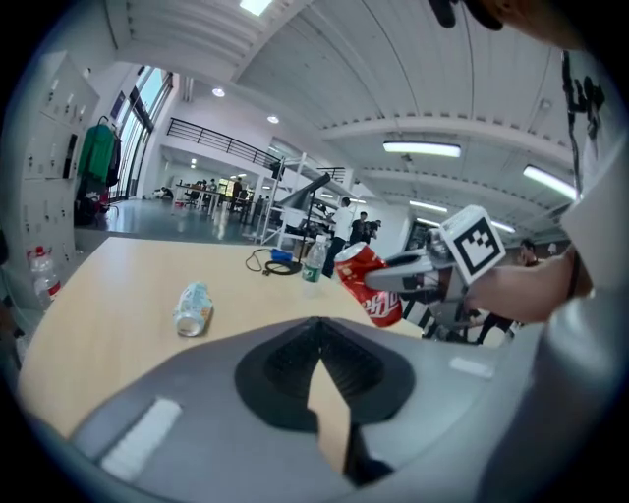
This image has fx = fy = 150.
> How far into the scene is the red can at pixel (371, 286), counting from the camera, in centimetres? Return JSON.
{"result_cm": 21.1}
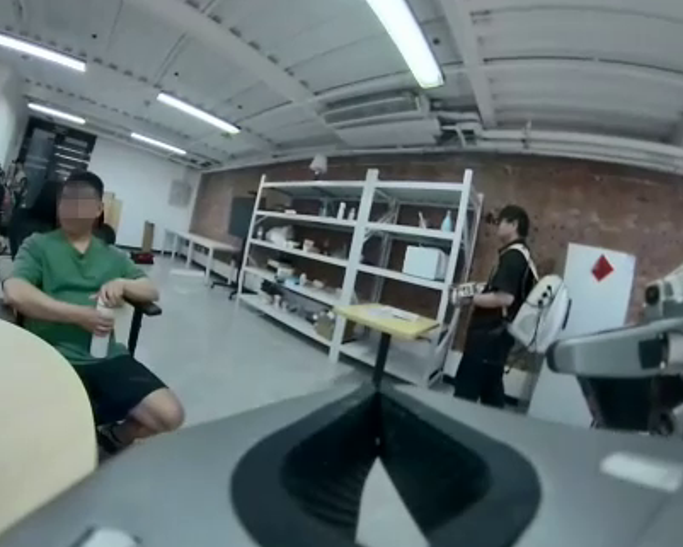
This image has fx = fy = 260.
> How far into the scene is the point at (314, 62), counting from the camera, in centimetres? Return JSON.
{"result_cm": 202.8}
